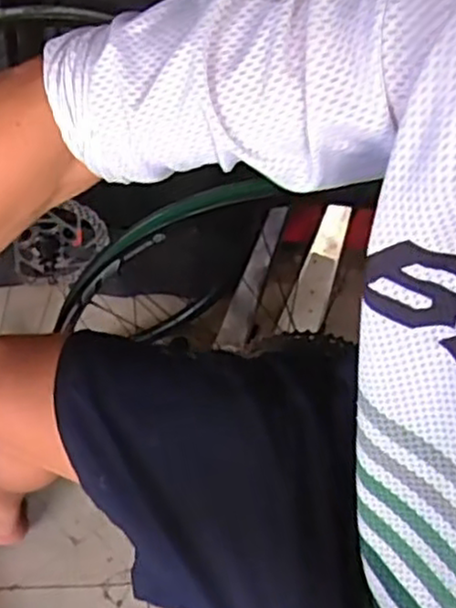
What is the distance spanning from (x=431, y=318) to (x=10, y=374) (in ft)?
1.231

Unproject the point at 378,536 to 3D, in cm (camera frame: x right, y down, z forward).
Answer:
(8.2, 12.8, 42.9)

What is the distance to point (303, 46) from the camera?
11.89 inches

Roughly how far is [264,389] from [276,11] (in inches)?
13.00

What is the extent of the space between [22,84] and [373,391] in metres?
0.233

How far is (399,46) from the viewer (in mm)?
274

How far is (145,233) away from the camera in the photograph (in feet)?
2.360

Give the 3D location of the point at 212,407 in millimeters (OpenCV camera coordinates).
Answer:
(-13, 77, 560)

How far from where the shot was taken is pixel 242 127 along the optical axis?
31.9 centimetres

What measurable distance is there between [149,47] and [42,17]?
0.449 meters

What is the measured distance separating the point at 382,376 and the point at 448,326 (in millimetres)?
49

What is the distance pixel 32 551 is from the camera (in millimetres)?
1005

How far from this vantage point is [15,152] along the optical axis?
0.351 m

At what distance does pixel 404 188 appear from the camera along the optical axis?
0.953 feet

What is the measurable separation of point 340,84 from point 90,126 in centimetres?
12.5

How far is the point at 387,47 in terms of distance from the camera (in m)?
0.277

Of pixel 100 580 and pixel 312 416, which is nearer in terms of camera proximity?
pixel 312 416

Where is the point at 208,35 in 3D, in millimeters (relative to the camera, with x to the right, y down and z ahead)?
(-9, -119, 319)

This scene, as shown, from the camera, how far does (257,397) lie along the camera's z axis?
1.865ft
